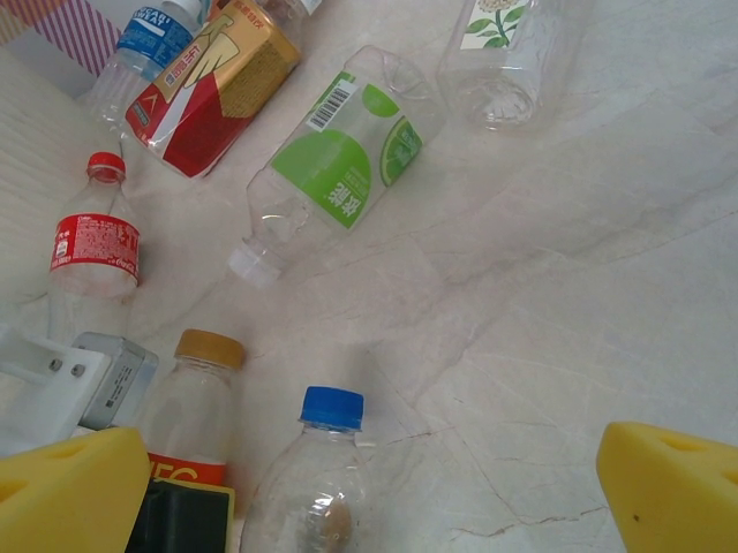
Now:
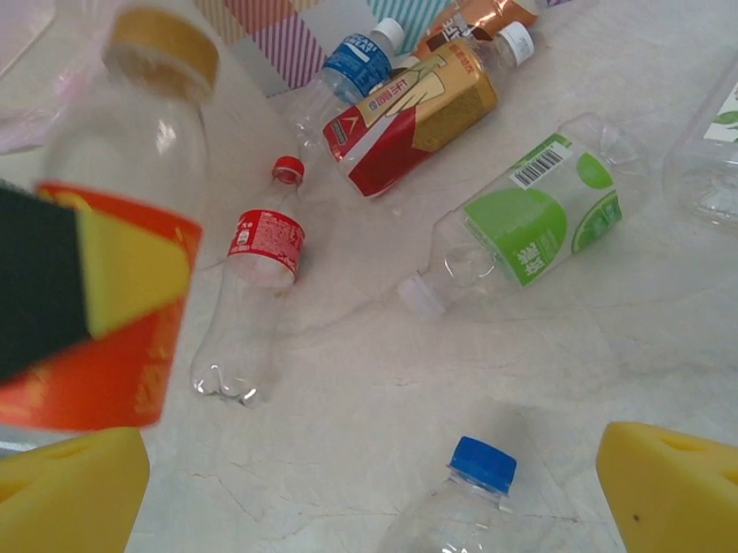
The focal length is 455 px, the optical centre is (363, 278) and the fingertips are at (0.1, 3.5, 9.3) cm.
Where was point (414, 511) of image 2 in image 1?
[277, 474]
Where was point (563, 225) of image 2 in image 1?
[364, 159]
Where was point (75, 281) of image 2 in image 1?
out of view
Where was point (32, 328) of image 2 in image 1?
out of view
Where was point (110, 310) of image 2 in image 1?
out of view
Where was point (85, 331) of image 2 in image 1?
out of view
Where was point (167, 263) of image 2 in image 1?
out of view
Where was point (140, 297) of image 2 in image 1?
out of view
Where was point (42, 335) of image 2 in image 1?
out of view
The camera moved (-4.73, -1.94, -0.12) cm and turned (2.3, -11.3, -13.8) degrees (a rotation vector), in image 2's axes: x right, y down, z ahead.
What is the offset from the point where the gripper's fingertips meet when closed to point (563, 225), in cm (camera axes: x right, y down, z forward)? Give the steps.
Match in image 1: (364, 159)
Lens distortion: small
With the camera's turn undone = (364, 159) rotated by (-2.3, 11.3, 13.8) degrees = (481, 190)
Disparity in x = 481 - 563 = -82 px
Pixels from centre = 481 - 363 = 118 px
Depth = (focal length * move right - pixels from centre * move ahead) / disparity = (455 * (-4.73) - 118 * (-0.12)) / (-82) = (-2152.15 - (-14.16)) / (-82) = -2137.99 / (-82) = 26.1 cm
Right of the camera = (x - centre x) * depth / focal length = (563 - 363) * 26.1 / 455 = 11.5 cm
Down from the camera = (y - centre y) * depth / focal length = (225 - 278) * 26.1 / 455 = -3.0 cm
Offset = (right, down, depth) - fingertips = (11.5, -3.0, 26.1) - (0.1, 3.5, 9.3) = (11.4, -6.5, 16.8) cm
Between the fingers? no
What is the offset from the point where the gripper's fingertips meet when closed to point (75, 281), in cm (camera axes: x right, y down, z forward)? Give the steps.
Match in image 1: out of view, so can't triangulate
Estimated depth ~ 12.0 cm
Right of the camera = (x - centre x) * depth / focal length = (75 - 363) * 12.0 / 455 = -7.6 cm
Down from the camera = (y - centre y) * depth / focal length = (281 - 278) * 12.0 / 455 = 0.1 cm
Offset = (right, down, depth) - fingertips = (-7.6, 0.1, 12.0) - (0.1, 3.5, 9.3) = (-7.7, -3.4, 2.7) cm
Between the fingers? no
